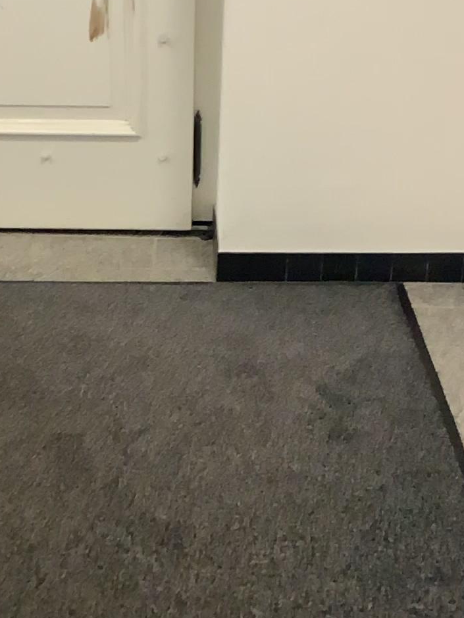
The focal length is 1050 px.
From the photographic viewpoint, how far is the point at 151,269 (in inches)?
118

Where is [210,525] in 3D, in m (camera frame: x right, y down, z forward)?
(-0.04, 0.43, 2.10)

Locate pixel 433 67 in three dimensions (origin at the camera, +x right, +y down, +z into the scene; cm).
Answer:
(51, -61, 267)

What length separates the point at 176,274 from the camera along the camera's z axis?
9.78 ft

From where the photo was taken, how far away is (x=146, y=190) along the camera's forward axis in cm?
312

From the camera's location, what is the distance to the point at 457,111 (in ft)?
8.99

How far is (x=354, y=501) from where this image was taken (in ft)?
7.15

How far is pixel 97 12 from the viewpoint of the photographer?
9.33ft

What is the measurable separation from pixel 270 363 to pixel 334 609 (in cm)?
81

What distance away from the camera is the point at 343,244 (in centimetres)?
296

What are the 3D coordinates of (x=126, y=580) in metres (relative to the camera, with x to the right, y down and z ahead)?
(-0.20, 0.50, 1.96)

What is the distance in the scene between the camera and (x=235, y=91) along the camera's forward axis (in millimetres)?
2687

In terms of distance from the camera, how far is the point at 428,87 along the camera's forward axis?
106 inches
